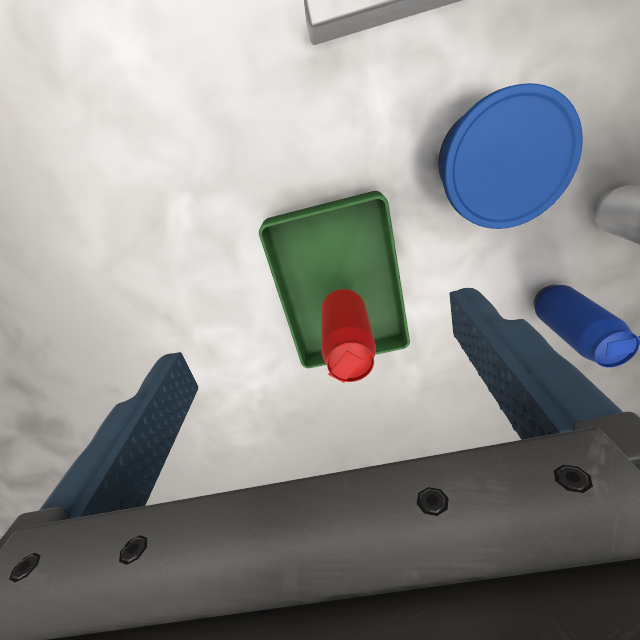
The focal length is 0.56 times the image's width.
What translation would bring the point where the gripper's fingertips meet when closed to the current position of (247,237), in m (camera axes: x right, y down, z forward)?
(-0.065, -0.085, 0.187)

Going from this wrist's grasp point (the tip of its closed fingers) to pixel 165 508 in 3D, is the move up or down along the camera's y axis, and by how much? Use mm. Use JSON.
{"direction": "down", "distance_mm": 25}

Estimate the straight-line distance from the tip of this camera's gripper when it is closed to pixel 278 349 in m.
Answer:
0.248

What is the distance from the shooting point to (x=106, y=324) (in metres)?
0.382

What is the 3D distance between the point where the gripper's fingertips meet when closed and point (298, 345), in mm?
212

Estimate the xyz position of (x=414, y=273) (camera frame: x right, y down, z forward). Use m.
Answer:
(0.091, -0.045, 0.358)

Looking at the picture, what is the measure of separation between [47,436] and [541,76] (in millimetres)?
625

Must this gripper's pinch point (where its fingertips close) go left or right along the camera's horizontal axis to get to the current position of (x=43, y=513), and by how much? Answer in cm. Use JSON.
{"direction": "left", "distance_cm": 6.4}

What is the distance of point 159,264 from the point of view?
1.157 feet

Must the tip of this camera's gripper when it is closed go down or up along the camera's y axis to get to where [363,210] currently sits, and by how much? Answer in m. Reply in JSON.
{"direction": "up", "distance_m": 0.106}

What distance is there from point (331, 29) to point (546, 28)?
0.533ft

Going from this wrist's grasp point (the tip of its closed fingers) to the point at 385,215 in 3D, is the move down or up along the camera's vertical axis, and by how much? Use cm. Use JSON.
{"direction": "up", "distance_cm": 9.7}

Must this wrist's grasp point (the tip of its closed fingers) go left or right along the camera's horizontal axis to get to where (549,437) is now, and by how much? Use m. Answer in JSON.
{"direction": "right", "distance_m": 0.040}

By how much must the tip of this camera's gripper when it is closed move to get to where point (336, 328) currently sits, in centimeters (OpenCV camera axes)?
(1.4, -0.3, 11.2)

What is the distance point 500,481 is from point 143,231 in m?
0.354

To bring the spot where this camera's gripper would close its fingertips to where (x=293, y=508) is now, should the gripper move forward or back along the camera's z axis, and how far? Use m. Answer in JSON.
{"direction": "back", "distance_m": 0.092}

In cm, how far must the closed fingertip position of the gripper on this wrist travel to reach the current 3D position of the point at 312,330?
23.0

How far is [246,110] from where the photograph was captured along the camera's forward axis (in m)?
0.293

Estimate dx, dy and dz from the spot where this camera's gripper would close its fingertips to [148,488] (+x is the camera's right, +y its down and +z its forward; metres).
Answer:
(-0.052, 0.043, -0.038)

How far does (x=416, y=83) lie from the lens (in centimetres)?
28.5
